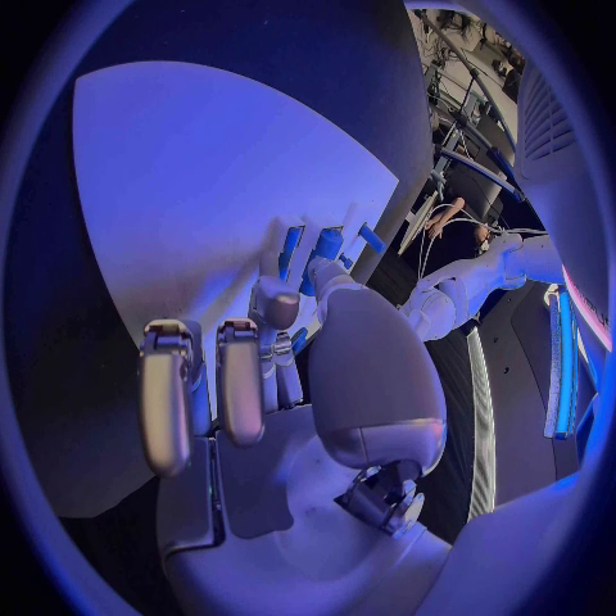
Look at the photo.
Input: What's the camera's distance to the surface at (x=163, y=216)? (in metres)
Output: It's 0.063 m away.
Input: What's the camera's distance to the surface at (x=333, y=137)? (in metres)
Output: It's 0.112 m away.
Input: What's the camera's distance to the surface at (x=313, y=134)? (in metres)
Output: It's 0.099 m away.
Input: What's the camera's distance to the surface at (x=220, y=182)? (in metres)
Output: It's 0.077 m away.
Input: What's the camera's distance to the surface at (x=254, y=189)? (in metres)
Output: It's 0.095 m away.
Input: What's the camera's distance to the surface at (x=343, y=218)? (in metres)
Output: It's 0.201 m away.
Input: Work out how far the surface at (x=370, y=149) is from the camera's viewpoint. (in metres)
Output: Roughly 0.156 m.
